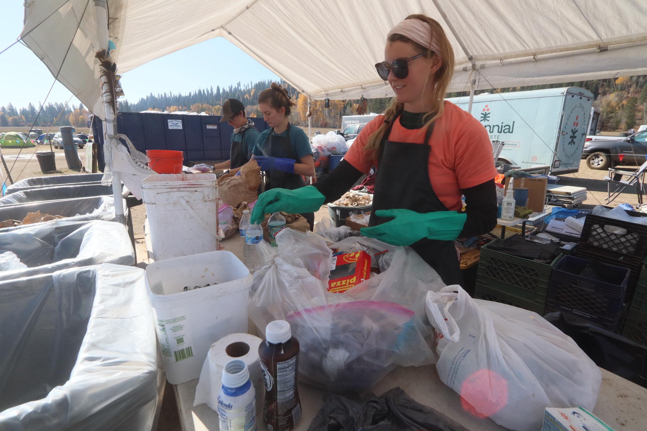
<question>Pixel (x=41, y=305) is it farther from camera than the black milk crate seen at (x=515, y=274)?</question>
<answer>no</answer>
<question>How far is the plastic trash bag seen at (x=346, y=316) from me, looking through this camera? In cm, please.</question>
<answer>roughly 77.9 centimeters</answer>
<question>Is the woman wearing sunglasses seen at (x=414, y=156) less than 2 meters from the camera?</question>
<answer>yes</answer>
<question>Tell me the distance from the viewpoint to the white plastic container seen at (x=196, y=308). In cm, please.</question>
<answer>roughly 78.5 centimeters</answer>
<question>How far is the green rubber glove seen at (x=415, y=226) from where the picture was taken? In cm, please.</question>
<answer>roughly 102.4 centimeters</answer>
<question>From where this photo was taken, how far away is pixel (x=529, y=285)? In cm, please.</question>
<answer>roughly 176.1 centimeters</answer>
